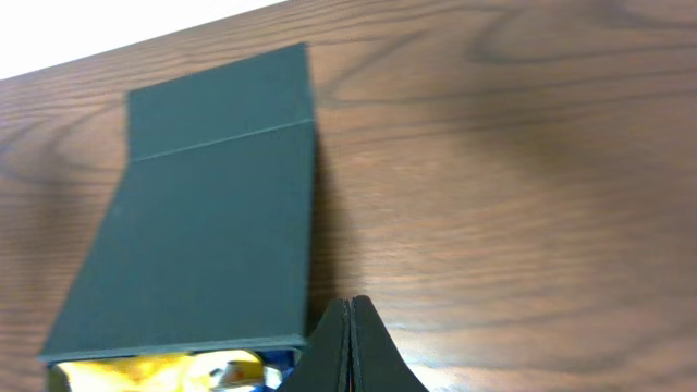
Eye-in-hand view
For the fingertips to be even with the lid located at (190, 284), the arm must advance 4.9 inches.
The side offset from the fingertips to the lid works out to 4.3 inches to the left.
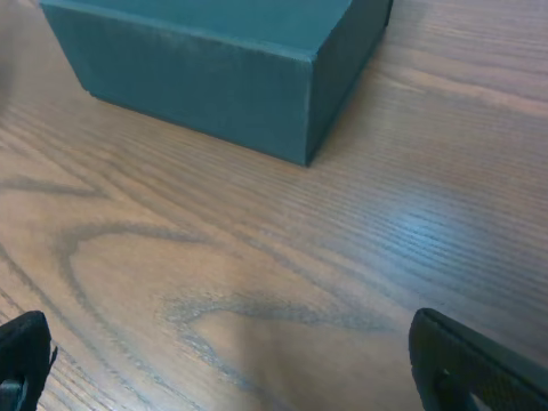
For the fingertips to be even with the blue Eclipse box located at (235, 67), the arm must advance 5.7 inches.
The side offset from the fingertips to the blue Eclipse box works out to 0.2 inches to the right.
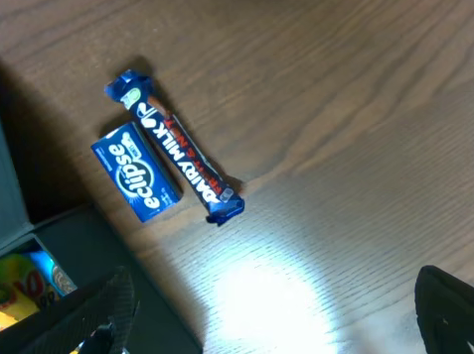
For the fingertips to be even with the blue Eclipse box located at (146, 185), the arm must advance 6.6 inches.
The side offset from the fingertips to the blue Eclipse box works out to 4.1 inches to the left.
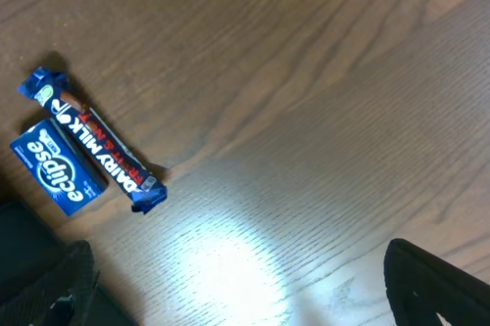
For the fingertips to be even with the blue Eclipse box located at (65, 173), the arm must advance 6.3 inches.
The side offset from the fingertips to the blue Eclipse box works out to 5.6 inches to the left.
